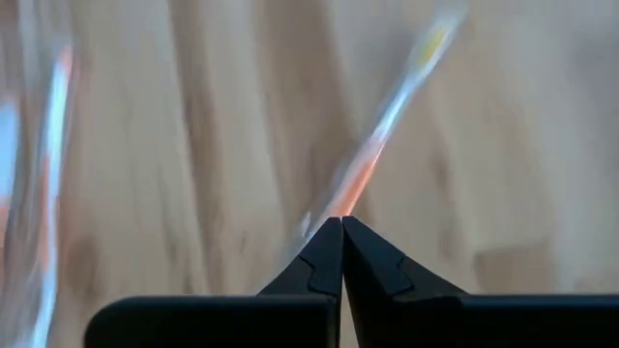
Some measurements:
Q1. Can you tell how far the spot at pixel (482, 257) is from the camera? Round it.
A1. 0.15 m

Q2. The spot at pixel (460, 14) and the spot at pixel (438, 220): distance? Round it.
A2. 0.11 m

Q3. For the log: distance between the spot at pixel (131, 142) and the spot at pixel (482, 257)? Round it.
A3. 0.19 m

Q4. Tell me how far into the scene the spot at pixel (438, 220) sits, measured from the camera. Round it.
A4. 0.15 m

Q5. Please determine how far apart the spot at pixel (529, 202) and the spot at pixel (56, 307) are. Round it.
A5. 0.24 m

Q6. Give me the depth of the spot at pixel (422, 210). Round it.
A6. 0.16 m

